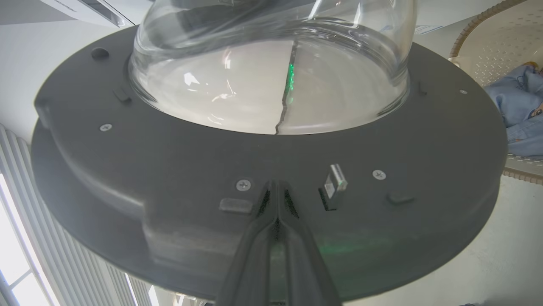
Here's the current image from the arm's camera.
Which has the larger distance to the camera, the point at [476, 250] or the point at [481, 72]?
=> That's the point at [476, 250].
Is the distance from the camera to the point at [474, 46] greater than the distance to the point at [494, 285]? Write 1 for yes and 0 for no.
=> 0
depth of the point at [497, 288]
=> Maybe 385 mm.
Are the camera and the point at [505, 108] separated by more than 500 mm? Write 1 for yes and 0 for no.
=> 0
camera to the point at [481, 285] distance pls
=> I'd estimate 418 mm.
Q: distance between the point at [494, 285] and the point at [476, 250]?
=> ~70 mm
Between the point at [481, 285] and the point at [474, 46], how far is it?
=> I get 477 mm.
